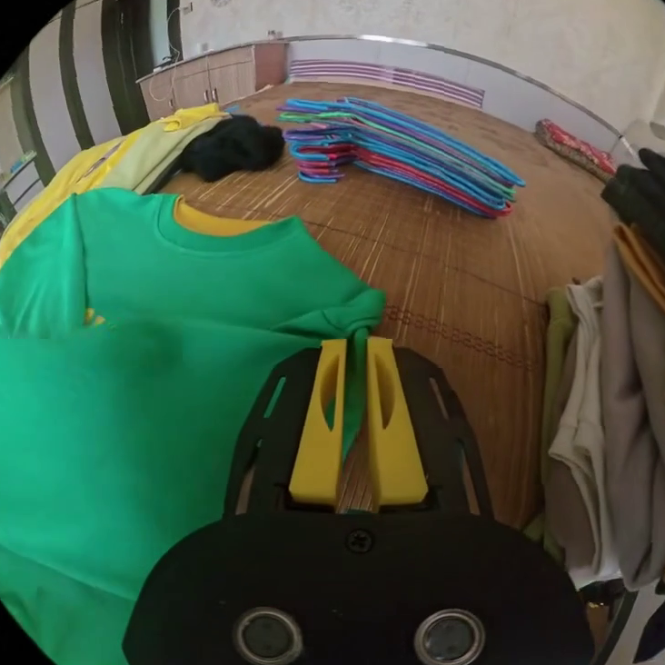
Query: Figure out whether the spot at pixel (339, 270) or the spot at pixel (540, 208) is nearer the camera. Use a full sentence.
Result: Of the two, the spot at pixel (540, 208) and the spot at pixel (339, 270), the one nearest the camera is the spot at pixel (339, 270).
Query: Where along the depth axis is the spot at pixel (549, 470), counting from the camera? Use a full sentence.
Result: Relative to the camera, the spot at pixel (549, 470) sits at a depth of 5.6 in.
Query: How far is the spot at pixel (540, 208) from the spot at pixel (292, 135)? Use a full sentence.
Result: The vector from the spot at pixel (540, 208) to the spot at pixel (292, 135) has a length of 21.9 in.
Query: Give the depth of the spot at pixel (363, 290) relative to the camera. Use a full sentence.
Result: The camera sees the spot at pixel (363, 290) at a depth of 9.9 in.
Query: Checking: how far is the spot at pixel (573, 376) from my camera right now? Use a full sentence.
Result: Measured from the camera, the spot at pixel (573, 376) is 6.6 in away.
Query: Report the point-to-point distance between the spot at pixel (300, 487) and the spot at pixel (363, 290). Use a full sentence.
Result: The actual distance between the spot at pixel (300, 487) and the spot at pixel (363, 290) is close to 8.4 in.
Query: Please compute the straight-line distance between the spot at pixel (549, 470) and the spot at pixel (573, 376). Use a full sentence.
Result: distance from the spot at pixel (549, 470) to the spot at pixel (573, 376) is roughly 3.7 in
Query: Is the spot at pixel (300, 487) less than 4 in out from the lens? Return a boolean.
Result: true
